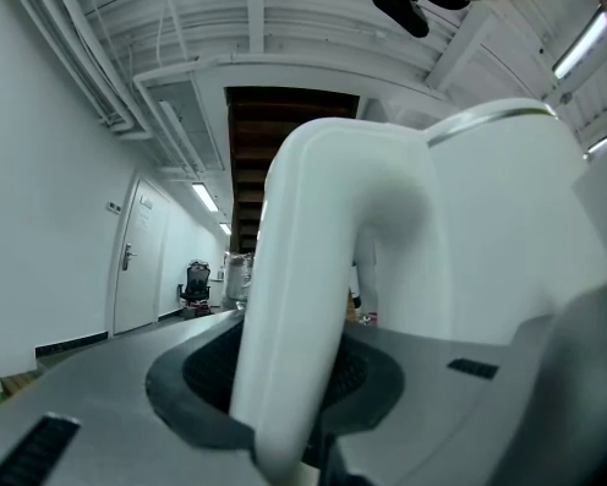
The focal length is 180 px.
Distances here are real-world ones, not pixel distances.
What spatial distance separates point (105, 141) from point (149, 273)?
78.84 inches

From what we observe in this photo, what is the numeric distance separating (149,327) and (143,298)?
0.496m

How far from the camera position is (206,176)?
273.7cm

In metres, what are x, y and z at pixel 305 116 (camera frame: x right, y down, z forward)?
(0.057, -1.262, 1.611)

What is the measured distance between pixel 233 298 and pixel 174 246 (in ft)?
7.810

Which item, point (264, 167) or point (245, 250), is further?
point (245, 250)

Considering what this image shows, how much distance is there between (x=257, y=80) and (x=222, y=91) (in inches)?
13.32

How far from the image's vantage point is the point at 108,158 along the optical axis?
1.176 m

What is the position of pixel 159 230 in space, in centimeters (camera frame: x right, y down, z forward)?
(-235.1, -14.3, 247.8)

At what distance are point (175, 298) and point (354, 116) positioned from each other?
4344 millimetres

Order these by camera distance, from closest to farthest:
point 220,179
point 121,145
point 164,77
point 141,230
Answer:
1. point 164,77
2. point 121,145
3. point 141,230
4. point 220,179

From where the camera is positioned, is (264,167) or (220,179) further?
(220,179)

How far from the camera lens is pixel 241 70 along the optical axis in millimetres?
1006

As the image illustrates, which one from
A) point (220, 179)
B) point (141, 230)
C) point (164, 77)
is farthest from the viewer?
point (220, 179)

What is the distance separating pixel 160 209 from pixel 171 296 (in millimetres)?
1790

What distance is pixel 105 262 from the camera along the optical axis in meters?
1.353

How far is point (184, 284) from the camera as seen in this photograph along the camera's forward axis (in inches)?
144.31

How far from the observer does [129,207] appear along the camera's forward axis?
166.2cm

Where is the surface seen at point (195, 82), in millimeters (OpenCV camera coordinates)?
(-859, -1330, 1013)

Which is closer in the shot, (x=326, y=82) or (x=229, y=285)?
(x=326, y=82)

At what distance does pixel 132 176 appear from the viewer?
164.2cm

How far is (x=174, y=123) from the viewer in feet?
4.371

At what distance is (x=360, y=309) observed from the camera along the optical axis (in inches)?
74.08
